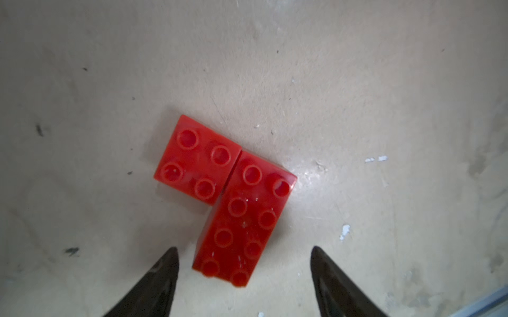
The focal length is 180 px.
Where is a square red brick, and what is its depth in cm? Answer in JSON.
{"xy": [198, 162], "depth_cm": 8.4}
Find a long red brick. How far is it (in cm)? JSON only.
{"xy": [245, 219], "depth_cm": 8.9}
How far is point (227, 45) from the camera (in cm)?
9.6
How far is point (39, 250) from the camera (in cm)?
10.1
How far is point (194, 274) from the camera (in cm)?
11.3
